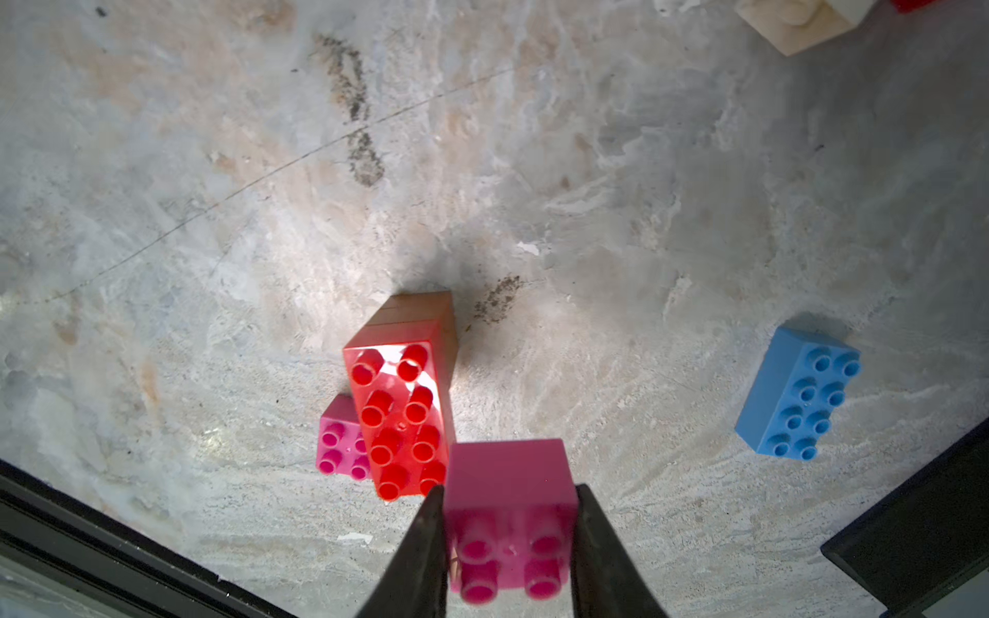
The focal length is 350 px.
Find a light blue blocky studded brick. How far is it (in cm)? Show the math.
Position in the image: (808, 370)
Edges: (773, 455), (824, 336)
Apparent span = sqrt((824 - 773)^2 + (455 - 336)^2) = 129 px
True span: about 6.4 cm
Depth = focal length * true span / apparent span = 350 * 6.4 / 129 = 17.4 cm
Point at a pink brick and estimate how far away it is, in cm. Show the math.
Position in the image: (510, 498)
Edges: (444, 524), (575, 519)
Apparent span = sqrt((575 - 444)^2 + (524 - 519)^2) = 131 px
True span: about 3.1 cm
Depth = focal length * true span / apparent span = 350 * 3.1 / 131 = 8.3 cm
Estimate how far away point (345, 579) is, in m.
0.233
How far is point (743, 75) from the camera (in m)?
0.153
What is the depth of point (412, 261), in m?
0.171
